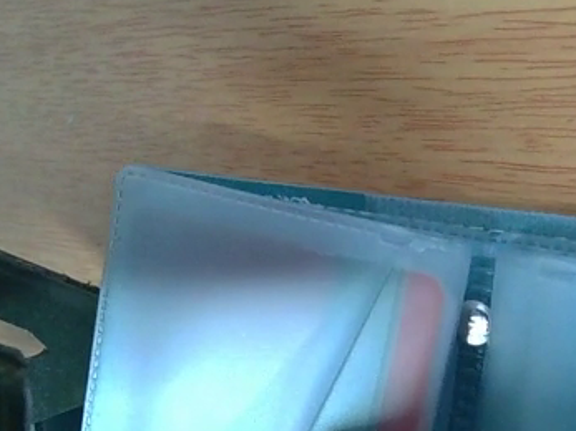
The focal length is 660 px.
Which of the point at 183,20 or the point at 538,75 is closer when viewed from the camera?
the point at 538,75

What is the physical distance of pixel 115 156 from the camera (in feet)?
0.469

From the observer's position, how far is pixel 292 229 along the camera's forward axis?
0.312 ft

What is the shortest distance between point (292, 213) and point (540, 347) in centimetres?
3.9

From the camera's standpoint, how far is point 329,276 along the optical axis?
0.301 ft

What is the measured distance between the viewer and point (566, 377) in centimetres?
7.5

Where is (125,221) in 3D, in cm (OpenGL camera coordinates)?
(-2.7, -0.1, -11.2)

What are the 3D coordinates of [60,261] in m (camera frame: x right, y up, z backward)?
(-0.050, -0.010, -0.152)

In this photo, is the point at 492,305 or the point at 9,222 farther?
the point at 9,222

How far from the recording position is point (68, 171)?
0.152m

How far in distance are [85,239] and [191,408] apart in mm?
57

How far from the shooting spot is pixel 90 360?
118 mm

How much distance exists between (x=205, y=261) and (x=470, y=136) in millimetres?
45

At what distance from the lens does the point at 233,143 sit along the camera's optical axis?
123mm

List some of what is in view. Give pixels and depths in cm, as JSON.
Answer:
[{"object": "credit card", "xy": [409, 365], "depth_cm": 8.5}]

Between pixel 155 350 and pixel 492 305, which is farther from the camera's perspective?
pixel 155 350

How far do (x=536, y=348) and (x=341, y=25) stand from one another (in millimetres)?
62

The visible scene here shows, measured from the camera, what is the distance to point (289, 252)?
0.095 metres
